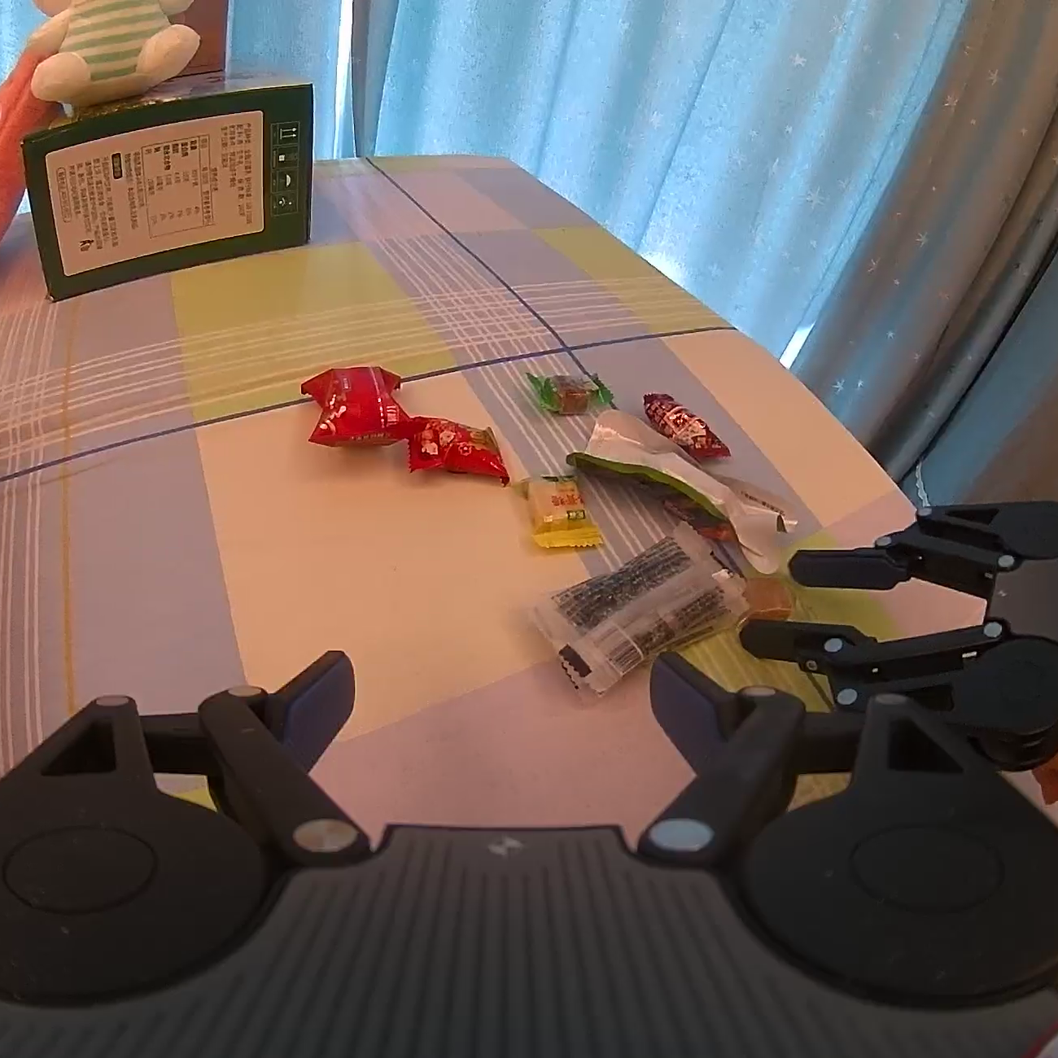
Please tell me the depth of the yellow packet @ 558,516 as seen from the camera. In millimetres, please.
~266 millimetres
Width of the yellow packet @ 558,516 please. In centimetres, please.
~2.6 centimetres
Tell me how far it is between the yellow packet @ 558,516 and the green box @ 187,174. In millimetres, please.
~336 millimetres
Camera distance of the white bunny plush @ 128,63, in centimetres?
~25.5 centimetres
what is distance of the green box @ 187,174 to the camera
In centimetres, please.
~32.3 centimetres
